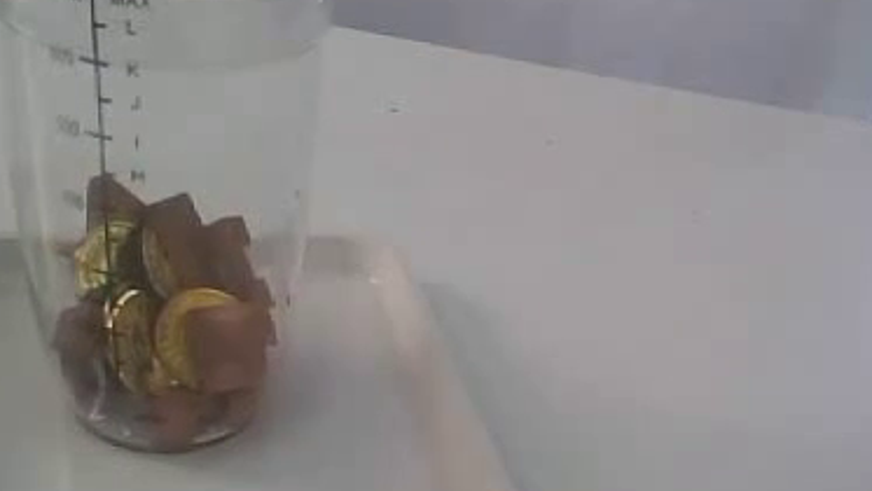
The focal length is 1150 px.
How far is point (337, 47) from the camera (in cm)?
71.9
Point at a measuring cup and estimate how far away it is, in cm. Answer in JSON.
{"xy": [167, 17], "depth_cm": 27.9}
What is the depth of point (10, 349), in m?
0.418
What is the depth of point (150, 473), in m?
0.378
